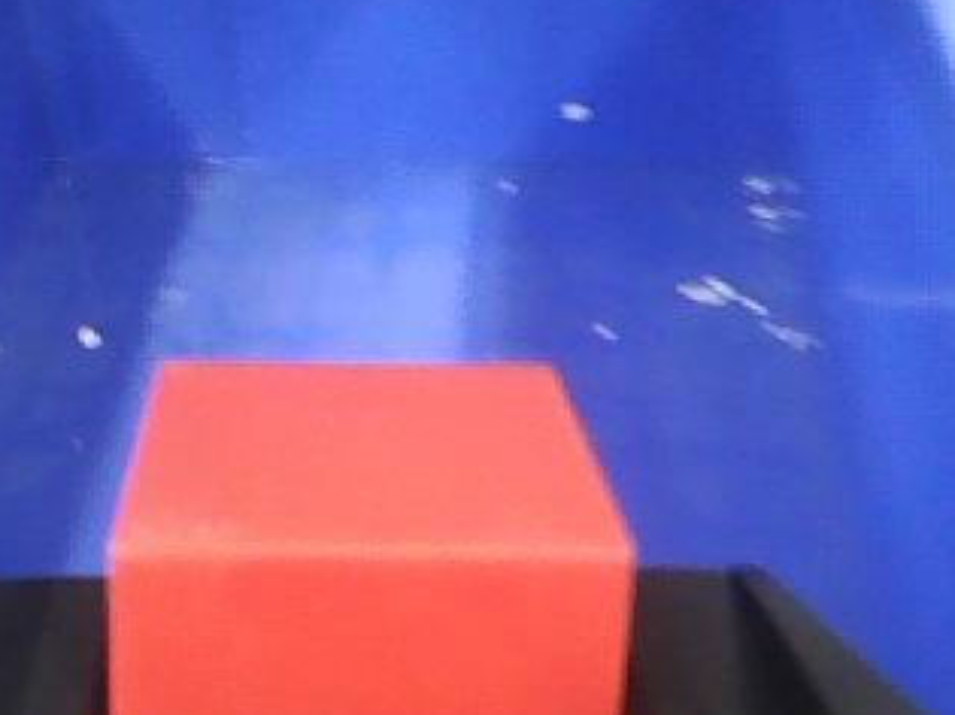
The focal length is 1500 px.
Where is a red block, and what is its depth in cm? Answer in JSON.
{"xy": [374, 580], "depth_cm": 9.7}
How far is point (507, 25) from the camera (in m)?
0.618
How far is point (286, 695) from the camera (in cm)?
10.0
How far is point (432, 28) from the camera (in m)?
0.622
